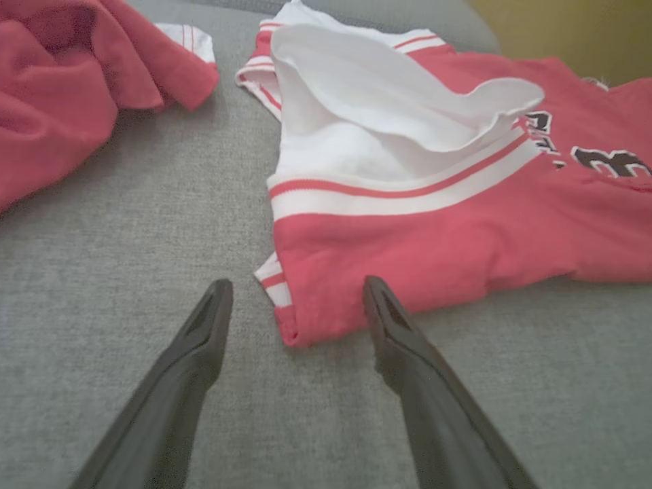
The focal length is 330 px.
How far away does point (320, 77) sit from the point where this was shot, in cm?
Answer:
14.7 cm.
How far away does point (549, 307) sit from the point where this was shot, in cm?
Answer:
15.0 cm.
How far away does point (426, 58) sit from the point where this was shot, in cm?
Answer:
27.3 cm.
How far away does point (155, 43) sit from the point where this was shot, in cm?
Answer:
13.5 cm.
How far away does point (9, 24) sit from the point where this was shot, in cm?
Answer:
9.8 cm.
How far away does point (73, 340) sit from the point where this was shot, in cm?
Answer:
9.2 cm.
